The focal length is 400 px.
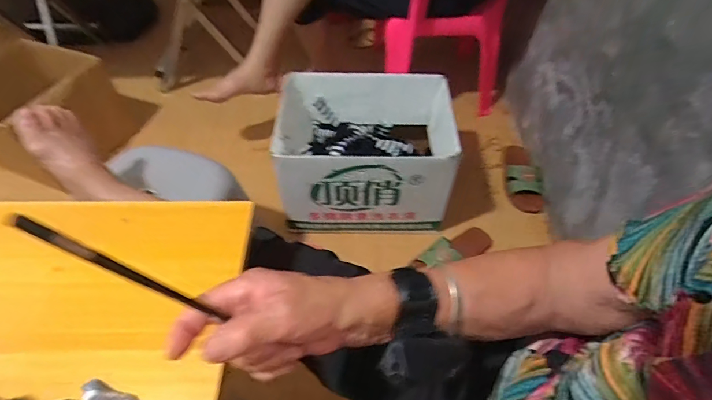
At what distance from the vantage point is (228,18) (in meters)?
1.258

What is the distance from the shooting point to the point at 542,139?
3.167 ft

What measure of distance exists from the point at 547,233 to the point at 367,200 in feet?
1.485

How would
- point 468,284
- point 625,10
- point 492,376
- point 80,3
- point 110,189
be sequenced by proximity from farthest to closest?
1. point 80,3
2. point 625,10
3. point 110,189
4. point 492,376
5. point 468,284

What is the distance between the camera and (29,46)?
1.032 meters

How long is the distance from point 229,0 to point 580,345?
1284mm

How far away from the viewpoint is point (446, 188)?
32.87 inches

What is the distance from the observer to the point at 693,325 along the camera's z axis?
0.706 ft

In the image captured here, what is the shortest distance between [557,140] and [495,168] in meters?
0.184

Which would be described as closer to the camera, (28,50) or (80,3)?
(28,50)

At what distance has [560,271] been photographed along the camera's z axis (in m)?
0.336

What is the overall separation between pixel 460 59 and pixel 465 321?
3.260ft

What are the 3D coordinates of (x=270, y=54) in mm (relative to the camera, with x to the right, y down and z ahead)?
(-214, -364, 1000)

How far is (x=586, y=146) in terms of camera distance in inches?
31.94

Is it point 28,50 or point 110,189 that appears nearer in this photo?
point 110,189

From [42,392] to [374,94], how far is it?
0.792m

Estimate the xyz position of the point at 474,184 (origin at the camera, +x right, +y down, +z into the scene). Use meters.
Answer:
(0.309, -0.040, 1.044)

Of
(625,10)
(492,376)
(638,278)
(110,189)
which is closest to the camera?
(638,278)

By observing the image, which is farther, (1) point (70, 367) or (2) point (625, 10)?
(2) point (625, 10)

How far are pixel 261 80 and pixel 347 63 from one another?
399 millimetres

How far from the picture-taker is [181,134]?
121.2 cm

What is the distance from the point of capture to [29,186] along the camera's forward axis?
43.09 inches

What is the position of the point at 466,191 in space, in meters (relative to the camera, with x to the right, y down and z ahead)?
(0.282, -0.021, 1.027)
